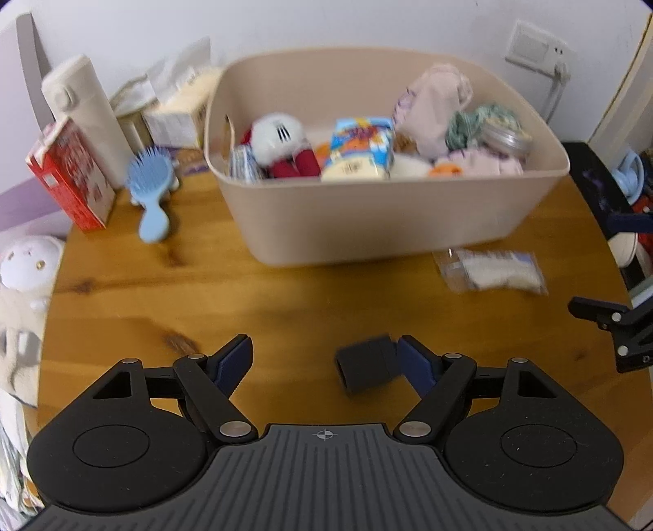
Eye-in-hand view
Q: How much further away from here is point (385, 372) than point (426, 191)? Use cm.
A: approximately 3.9 centimeters
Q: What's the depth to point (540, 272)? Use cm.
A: approximately 27.1 centimeters
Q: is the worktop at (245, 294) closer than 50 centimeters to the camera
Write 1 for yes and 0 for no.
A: 1
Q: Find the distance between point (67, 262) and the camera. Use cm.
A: approximately 27.1 centimeters
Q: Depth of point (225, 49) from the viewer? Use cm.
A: approximately 35.6 centimeters
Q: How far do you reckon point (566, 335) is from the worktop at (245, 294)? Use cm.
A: approximately 32.8 centimeters
